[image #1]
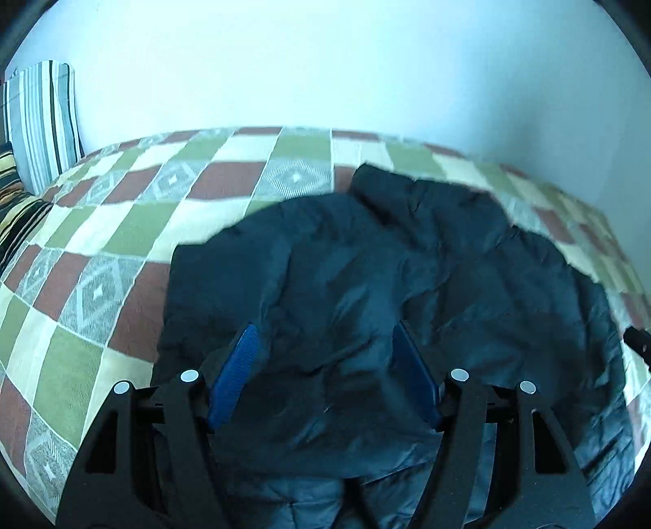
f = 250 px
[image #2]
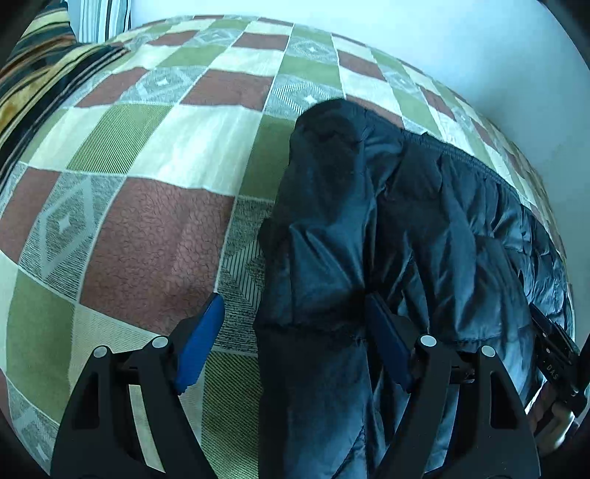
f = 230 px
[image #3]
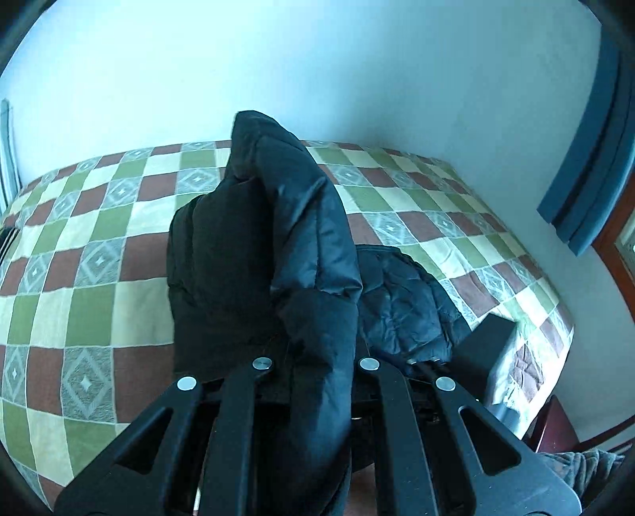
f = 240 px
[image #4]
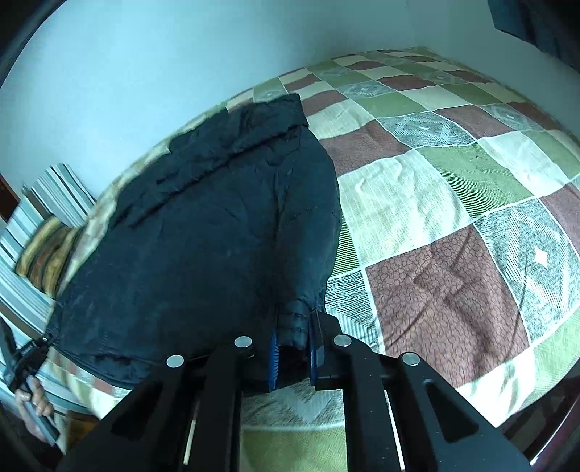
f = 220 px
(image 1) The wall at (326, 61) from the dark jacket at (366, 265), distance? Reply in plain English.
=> Just about 47 cm.
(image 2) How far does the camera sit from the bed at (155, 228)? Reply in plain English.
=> Estimated at 14 cm.
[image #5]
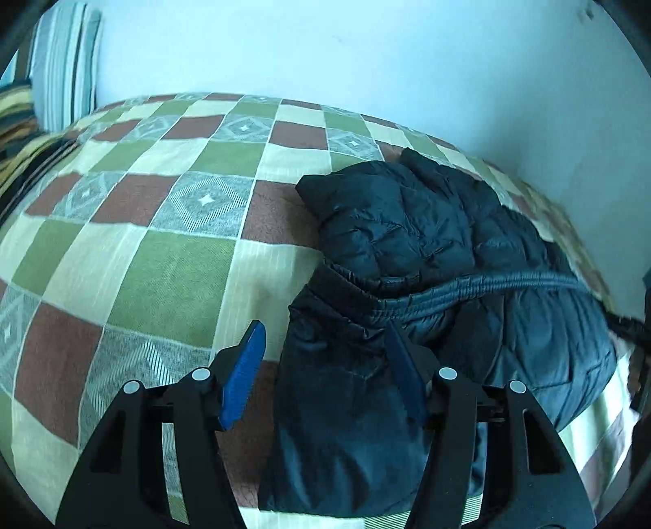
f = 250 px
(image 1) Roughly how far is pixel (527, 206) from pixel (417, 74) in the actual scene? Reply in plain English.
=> It comes to 35 cm.
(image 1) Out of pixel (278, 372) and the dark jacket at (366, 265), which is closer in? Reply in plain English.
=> Pixel (278, 372), I think.
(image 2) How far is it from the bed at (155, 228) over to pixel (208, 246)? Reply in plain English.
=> About 4 cm apart.
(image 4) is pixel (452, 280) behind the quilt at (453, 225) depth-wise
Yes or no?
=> No
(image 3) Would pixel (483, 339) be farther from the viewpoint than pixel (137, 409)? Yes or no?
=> No
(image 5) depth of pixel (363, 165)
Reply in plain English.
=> Close to 30 cm.
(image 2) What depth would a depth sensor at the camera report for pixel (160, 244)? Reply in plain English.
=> Pixel (160, 244) sits about 13 cm away.
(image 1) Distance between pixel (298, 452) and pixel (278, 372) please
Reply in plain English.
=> It comes to 5 cm.
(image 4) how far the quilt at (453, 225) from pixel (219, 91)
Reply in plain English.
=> I get 91 cm.
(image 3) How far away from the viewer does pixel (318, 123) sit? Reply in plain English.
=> Estimated at 75 cm.
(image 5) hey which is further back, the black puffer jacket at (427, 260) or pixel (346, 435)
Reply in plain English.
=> The black puffer jacket at (427, 260), by depth.
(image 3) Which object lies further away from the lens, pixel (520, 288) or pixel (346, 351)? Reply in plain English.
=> It's pixel (520, 288).
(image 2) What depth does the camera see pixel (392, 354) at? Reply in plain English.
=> It's 8 cm away.
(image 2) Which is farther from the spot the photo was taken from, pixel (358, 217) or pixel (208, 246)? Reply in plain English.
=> Pixel (208, 246) is more distant.
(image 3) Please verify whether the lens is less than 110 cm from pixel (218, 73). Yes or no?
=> Yes
